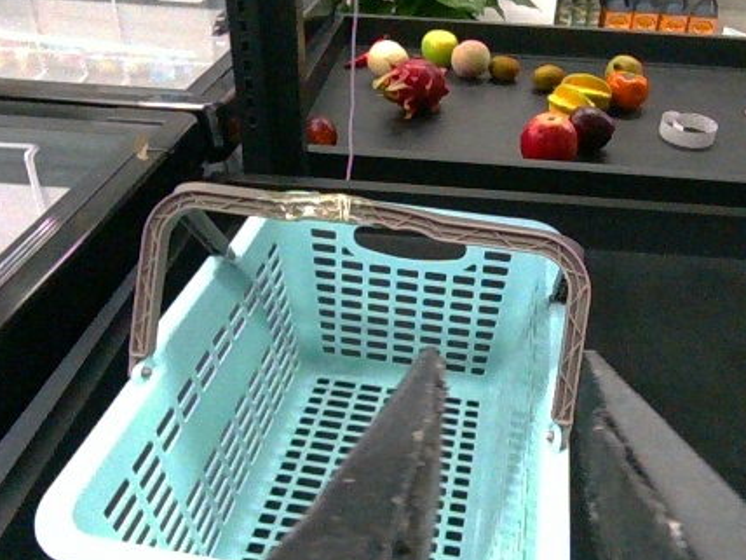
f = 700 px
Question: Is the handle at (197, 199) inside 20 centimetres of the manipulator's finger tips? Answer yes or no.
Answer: No.

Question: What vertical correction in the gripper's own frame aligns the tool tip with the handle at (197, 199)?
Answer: Down 13.2 centimetres.

